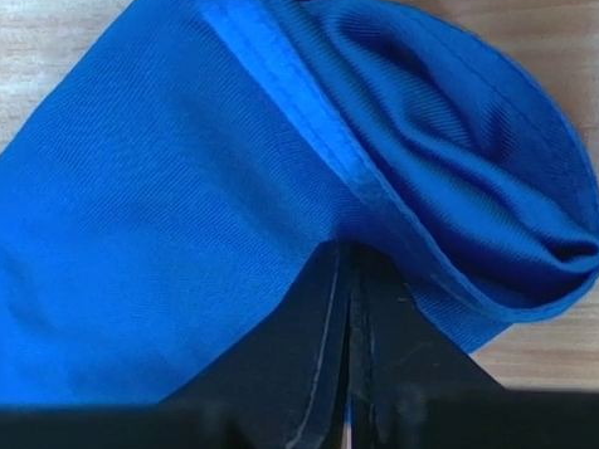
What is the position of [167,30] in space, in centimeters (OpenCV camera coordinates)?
(-2.2, -3.3, 13.8)

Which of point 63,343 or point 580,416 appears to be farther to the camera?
point 63,343

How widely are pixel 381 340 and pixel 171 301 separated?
76mm

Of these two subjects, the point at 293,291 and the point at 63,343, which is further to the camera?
the point at 63,343

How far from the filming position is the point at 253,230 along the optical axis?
151 millimetres

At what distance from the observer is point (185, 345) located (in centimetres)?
17.0

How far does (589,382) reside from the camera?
15.8 centimetres

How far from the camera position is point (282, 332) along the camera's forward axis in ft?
0.336

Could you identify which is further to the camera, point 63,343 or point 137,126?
point 63,343

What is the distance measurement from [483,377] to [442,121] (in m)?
0.052

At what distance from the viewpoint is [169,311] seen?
6.60 inches

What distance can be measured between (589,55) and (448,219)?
3.6cm

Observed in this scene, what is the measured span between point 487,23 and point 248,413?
8.1 cm

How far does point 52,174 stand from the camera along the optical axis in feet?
0.524

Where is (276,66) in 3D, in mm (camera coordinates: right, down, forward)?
(-3, -24, 124)

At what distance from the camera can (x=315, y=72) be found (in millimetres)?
122

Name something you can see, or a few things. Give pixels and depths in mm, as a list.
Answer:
- napkin [159, 229]: 159 mm

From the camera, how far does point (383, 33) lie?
126 mm
